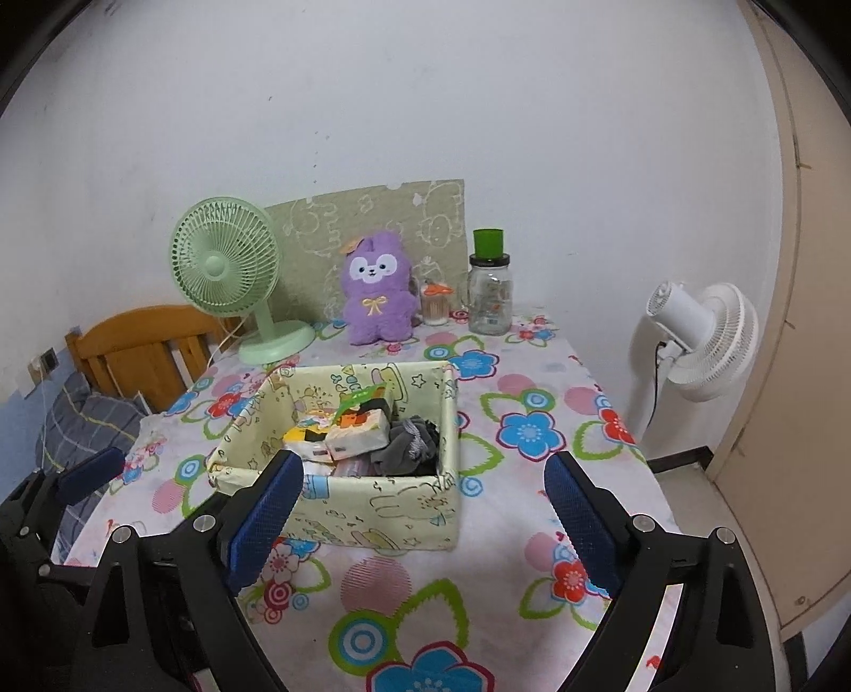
<question>Is the breadth of the purple plush toy smaller than 7.5 cm?</question>
<answer>No.</answer>
<question>What's the 3D distance the green lid near [485, 239] to the green desk fan near [226, 255]?</question>
<answer>They're about 42.2 cm apart.</answer>
<question>Which one is closer to the lens, the green lid or the green desk fan, in this image?</question>
<answer>It looks like the green desk fan is nearer.</answer>
<question>Hey, which is nearer the camera, the pale yellow cartoon-print box or the purple plush toy?</question>
<answer>The pale yellow cartoon-print box, I think.</answer>
